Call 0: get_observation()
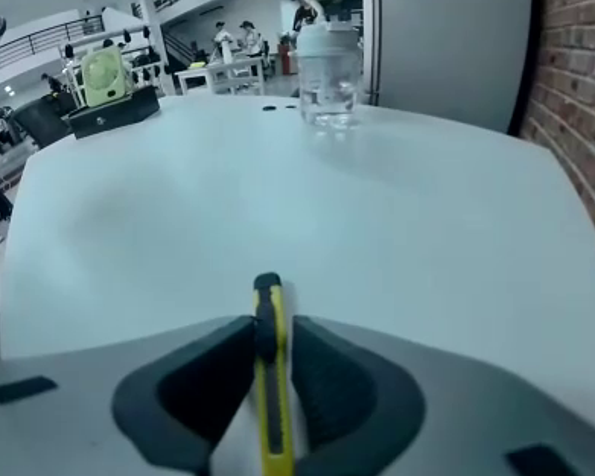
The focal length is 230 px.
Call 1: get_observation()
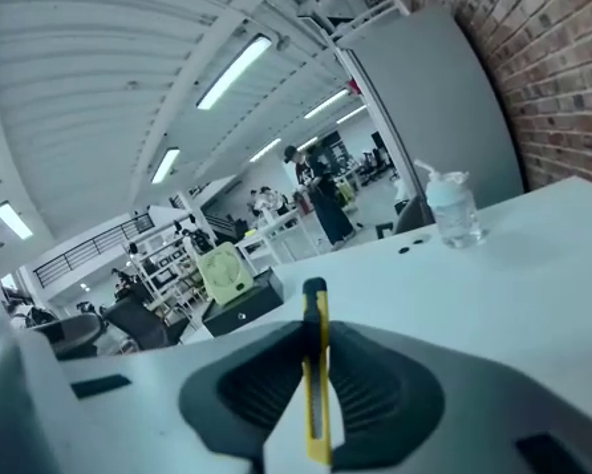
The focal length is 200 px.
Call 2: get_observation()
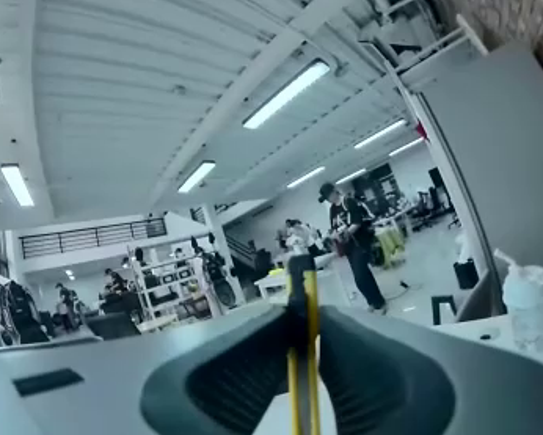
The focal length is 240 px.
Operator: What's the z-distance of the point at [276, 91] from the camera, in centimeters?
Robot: 222.3
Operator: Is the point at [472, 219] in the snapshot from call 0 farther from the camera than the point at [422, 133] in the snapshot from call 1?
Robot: No.
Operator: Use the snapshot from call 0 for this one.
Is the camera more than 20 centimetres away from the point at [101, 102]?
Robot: Yes.
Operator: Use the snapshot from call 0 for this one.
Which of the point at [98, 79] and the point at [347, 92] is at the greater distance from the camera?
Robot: point at [98, 79]
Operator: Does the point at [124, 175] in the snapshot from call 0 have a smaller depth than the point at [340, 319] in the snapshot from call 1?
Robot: Yes.
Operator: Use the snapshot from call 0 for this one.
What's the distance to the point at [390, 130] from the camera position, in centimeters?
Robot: 31.0
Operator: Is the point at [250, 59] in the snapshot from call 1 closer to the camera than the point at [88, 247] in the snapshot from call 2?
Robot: Yes.
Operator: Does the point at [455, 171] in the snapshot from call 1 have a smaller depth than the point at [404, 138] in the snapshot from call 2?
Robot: Yes.
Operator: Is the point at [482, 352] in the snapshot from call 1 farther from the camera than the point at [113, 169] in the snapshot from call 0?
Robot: No.
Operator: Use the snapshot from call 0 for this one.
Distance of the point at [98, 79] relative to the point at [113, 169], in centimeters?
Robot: 45.8
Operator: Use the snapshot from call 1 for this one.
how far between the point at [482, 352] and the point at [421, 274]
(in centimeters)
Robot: 20.9
